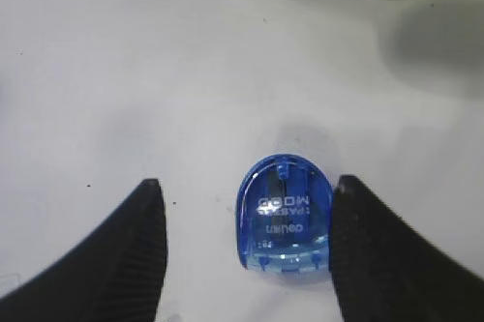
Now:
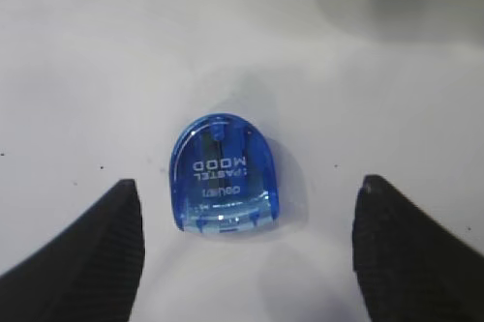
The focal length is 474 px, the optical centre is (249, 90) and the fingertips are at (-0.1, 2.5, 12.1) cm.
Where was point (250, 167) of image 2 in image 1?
[313, 208]
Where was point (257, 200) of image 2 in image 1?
[319, 242]
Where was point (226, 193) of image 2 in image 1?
[289, 231]
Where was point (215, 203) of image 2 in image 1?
[278, 241]
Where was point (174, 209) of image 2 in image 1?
[239, 244]
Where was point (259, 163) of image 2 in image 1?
[322, 206]
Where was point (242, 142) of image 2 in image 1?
[306, 183]
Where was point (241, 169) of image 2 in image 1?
[304, 208]
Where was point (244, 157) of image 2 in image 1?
[308, 197]
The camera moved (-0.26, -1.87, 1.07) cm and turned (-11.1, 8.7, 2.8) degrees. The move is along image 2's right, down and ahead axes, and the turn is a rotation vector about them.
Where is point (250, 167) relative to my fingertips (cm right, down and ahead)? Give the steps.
Same point in image 1: (313, 208)
Lens distortion: small
Corrected for the turn = (313, 208) rotated by (11.1, -8.7, -2.8) degrees = (243, 112)
Parallax in y = 112 - 167 = -55 px
Pixels from centre = 112 - 90 = 22 px
Depth = (focal length * move down - pixels from centre * move ahead) / parallax = (474 * (-1.87) - 22 * 1.07) / (-55) = (-886.38 - 23.54) / (-55) = -909.92 / (-55) = 16.5 cm
Right of the camera = (x - centre x) * depth / focal length = (250 - 249) * 16.5 / 474 = 0.0 cm
Down from the camera = (y - centre y) * depth / focal length = (167 - 90) * 16.5 / 474 = 2.7 cm
From the fingertips = (right, down, depth) - fingertips = (0.0, 2.7, 16.5) - (-0.1, 2.5, 12.1) = (0.1, 0.2, 4.4) cm
Between the fingers? no
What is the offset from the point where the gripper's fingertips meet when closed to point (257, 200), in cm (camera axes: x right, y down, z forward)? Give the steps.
Same point in image 1: (319, 242)
Lens distortion: small
Corrected for the turn = (319, 242) rotated by (11.1, -8.7, -2.8) degrees = (250, 143)
Parallax in y = 143 - 200 = -57 px
Pixels from centre = 143 - 90 = 53 px
Depth = (focal length * move down - pixels from centre * move ahead) / parallax = (474 * (-1.87) - 53 * 1.07) / (-57) = (-886.38 - 56.71) / (-57) = -943.09 / (-57) = 16.5 cm
Right of the camera = (x - centre x) * depth / focal length = (257 - 249) * 16.5 / 474 = 0.3 cm
Down from the camera = (y - centre y) * depth / focal length = (200 - 90) * 16.5 / 474 = 3.8 cm
From the fingertips = (right, down, depth) - fingertips = (0.3, 3.8, 16.5) - (-0.1, 2.5, 12.1) = (0.4, 1.3, 4.4) cm
Between the fingers? no
